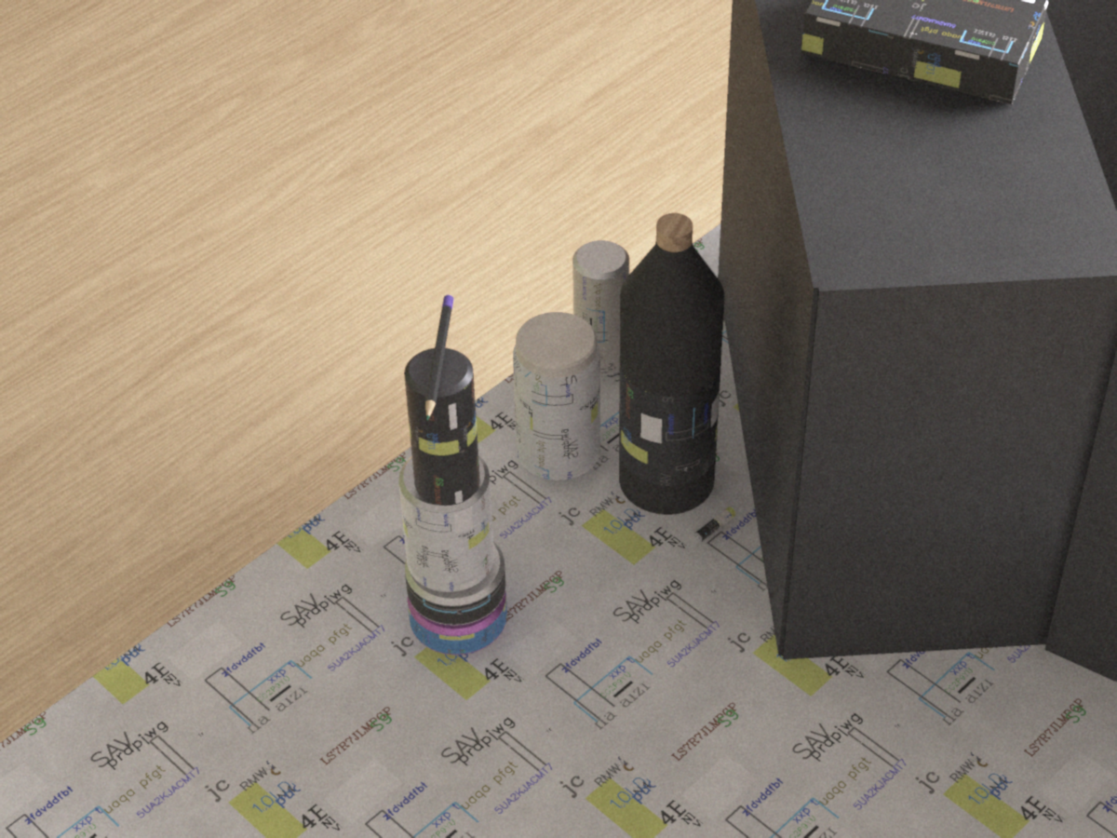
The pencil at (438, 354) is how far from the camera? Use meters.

around 1.68 m

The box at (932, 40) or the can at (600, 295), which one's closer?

the box

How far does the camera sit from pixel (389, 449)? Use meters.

around 3.20 m

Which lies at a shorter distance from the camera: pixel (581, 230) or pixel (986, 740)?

pixel (986, 740)

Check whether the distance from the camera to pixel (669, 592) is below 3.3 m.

yes

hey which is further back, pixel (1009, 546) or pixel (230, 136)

pixel (230, 136)

